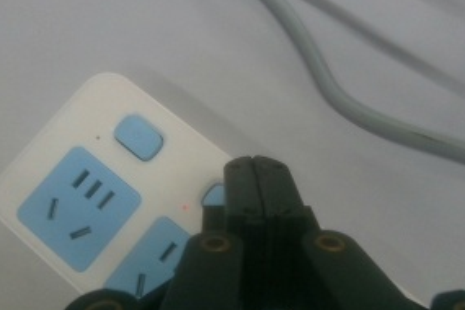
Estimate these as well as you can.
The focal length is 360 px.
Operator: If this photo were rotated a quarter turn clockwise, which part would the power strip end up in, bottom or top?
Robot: top
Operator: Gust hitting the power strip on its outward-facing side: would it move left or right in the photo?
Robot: right
